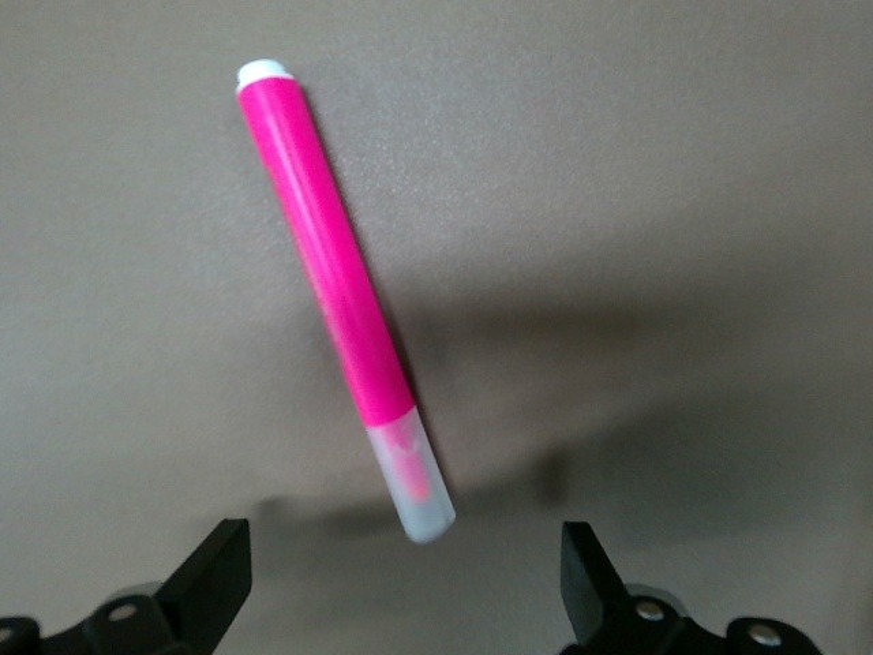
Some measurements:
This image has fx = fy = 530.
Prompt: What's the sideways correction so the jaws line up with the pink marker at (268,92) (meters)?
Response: 0.032 m left

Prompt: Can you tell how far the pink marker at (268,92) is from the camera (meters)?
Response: 0.129 m

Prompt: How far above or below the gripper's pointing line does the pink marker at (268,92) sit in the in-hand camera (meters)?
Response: 0.124 m up

